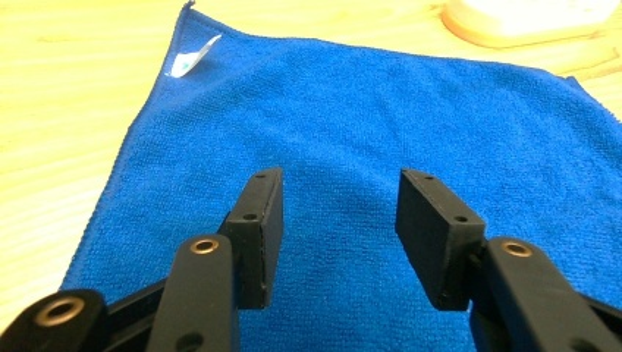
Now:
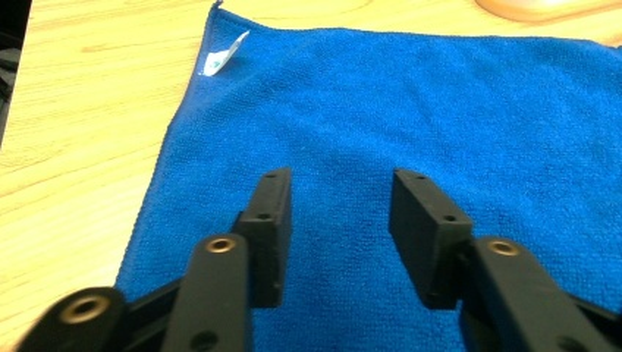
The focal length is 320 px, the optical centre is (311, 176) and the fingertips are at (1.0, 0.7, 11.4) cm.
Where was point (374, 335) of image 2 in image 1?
[334, 350]
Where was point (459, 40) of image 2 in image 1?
[428, 60]
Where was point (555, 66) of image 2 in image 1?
[513, 91]
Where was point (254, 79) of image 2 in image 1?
[224, 84]
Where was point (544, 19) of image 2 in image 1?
[506, 46]
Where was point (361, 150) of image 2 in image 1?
[329, 162]
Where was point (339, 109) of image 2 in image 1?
[309, 119]
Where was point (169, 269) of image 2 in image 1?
[120, 279]
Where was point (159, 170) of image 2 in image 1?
[115, 173]
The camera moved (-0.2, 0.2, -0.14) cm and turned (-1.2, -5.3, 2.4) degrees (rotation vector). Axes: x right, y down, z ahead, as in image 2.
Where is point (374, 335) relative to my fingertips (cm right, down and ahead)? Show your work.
In image 1: (334, 350)
Lens distortion: small
With the camera's turn undone = (334, 350) rotated by (1.2, 5.3, -2.4) degrees = (371, 342)
Shift in y = 342 - 335 = 7 px, too small to triangulate
Depth ~ 12.0 cm
Right of the camera = (x - centre x) * depth / focal length = (374 - 311) * 12.0 / 320 = 2.4 cm
Down from the camera = (y - centre y) * depth / focal length = (335 - 176) * 12.0 / 320 = 6.0 cm
From the fingertips = (right, down, depth) - fingertips = (2.4, 6.0, 12.0) - (1.0, 0.7, 11.4) = (1.4, 5.3, 0.6) cm
Between the fingers? no
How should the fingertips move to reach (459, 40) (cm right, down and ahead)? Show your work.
In image 1: (428, 60)
Lens distortion: small
With the camera's turn undone = (428, 60) rotated by (1.2, 5.3, -2.4) degrees = (459, 42)
Shift in y = 42 - 40 = 2 px, too small to triangulate
Depth ~ 22.1 cm
Right of the camera ~ 10.4 cm
Down from the camera ~ -9.5 cm
From the fingertips = (right, down, depth) - fingertips = (10.4, -9.5, 22.1) - (1.0, 0.7, 11.4) = (9.4, -10.2, 10.7) cm
Between the fingers? no
